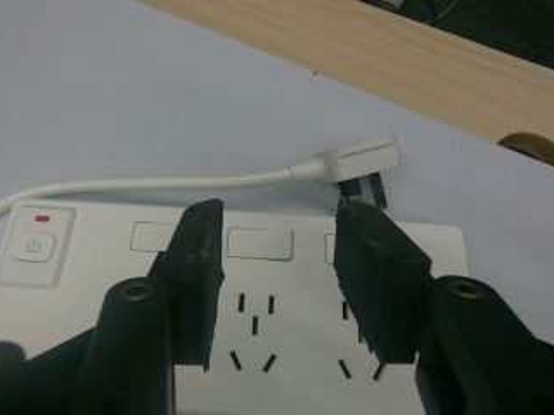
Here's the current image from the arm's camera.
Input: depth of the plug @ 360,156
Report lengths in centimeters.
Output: Around 17.8 cm
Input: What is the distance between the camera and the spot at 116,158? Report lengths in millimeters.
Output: Around 210 mm
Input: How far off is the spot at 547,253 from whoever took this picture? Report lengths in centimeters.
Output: Around 20.1 cm
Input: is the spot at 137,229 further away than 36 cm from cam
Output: No
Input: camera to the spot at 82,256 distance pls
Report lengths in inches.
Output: Around 6.4 in
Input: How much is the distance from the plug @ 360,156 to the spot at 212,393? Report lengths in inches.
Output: Around 4.7 in
